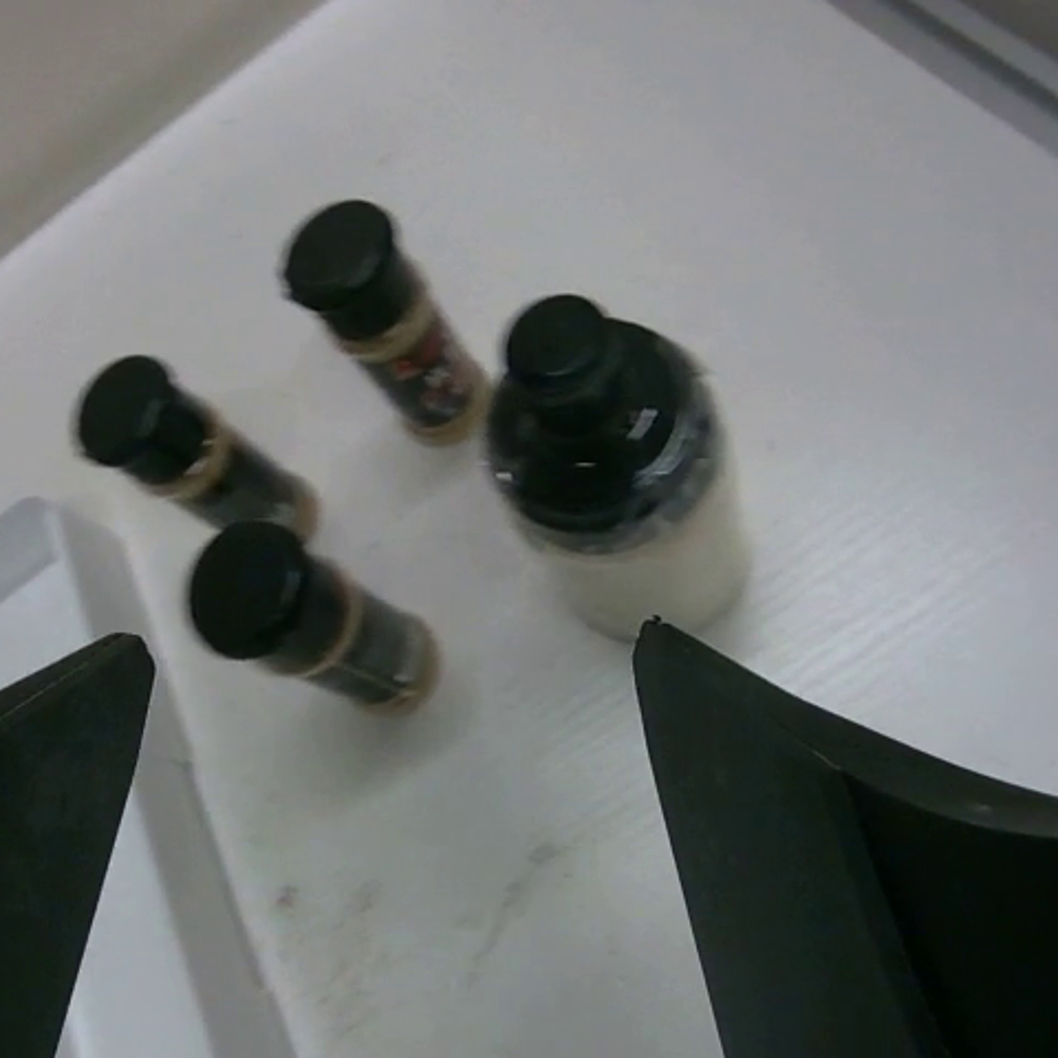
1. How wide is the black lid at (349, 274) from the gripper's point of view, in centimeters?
Measured across, the black lid at (349, 274) comes to 4.4 cm.
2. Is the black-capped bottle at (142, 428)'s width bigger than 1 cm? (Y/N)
Y
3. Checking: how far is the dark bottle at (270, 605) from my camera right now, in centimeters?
The dark bottle at (270, 605) lies at roughly 23.6 cm from the camera.
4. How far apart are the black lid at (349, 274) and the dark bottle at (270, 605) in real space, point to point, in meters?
The dark bottle at (270, 605) lies at a distance from the black lid at (349, 274) of about 0.107 m.
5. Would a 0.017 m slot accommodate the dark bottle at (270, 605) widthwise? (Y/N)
N
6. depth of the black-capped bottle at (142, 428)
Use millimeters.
Seen from the camera, the black-capped bottle at (142, 428) lies at a depth of 280 mm.
